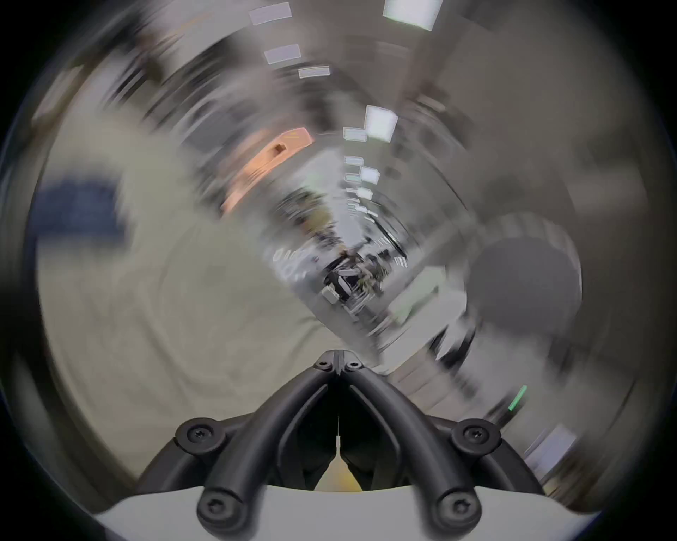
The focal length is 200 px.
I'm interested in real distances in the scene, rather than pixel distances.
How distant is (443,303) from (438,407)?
2676 millimetres

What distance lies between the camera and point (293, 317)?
0.931 meters

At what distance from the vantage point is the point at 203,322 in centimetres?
46.7

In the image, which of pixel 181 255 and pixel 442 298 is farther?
pixel 442 298

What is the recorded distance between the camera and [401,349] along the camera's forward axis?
3.043 metres

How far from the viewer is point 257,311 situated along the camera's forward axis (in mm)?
732

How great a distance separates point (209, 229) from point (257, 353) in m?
0.679

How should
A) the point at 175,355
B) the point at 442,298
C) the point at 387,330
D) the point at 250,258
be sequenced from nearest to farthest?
the point at 175,355 → the point at 250,258 → the point at 442,298 → the point at 387,330

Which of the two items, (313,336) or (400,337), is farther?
(400,337)

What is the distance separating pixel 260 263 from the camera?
43.55 inches

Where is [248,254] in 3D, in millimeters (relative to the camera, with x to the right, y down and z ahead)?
(-508, -93, 1058)

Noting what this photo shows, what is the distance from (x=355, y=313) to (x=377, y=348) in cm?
101.5

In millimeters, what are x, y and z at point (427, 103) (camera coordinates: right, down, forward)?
(1486, -2803, 2365)

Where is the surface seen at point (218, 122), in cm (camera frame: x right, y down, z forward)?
(-154.5, -191.7, 181.5)

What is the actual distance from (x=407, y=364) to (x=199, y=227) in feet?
4.568

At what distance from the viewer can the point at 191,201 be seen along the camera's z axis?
851mm

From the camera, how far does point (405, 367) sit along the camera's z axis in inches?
44.21

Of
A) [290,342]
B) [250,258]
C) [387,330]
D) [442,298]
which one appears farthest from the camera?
[387,330]

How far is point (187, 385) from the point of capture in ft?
0.962

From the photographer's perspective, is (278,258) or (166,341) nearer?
(166,341)

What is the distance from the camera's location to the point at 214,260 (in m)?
0.727

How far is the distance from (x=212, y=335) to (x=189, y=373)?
147 millimetres

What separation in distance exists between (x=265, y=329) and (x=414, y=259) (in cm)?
639.0
